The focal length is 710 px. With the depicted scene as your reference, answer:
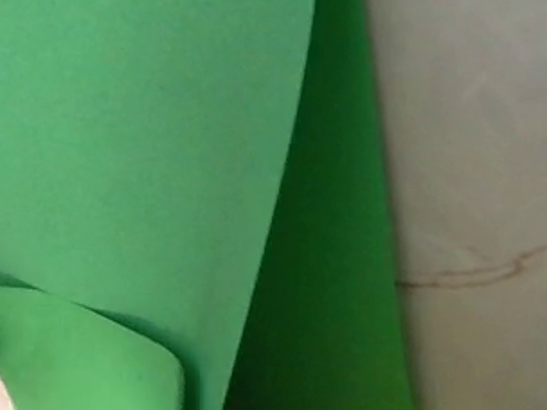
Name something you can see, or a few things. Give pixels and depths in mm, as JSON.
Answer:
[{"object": "sheet", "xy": [80, 18], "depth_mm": 75}]

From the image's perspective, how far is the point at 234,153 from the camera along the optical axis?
70 millimetres

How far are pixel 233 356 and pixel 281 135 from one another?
0.031 m

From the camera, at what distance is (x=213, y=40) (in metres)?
0.065

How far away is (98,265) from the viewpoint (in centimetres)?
9.7

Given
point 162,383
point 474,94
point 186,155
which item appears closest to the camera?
point 474,94

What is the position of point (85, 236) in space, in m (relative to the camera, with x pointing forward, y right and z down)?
(0.096, -0.026, 0.004)

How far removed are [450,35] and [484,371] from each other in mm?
30

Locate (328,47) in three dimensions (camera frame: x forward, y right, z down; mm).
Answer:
(58, 4, -13)

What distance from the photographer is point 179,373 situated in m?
0.094

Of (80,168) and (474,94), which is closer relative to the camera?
(474,94)

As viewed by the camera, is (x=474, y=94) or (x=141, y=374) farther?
(x=141, y=374)

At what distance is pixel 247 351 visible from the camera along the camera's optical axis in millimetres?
82

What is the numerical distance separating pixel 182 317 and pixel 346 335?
2.6cm

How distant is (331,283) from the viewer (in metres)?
0.070

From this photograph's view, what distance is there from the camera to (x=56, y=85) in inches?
3.30

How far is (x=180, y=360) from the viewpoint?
0.094 m
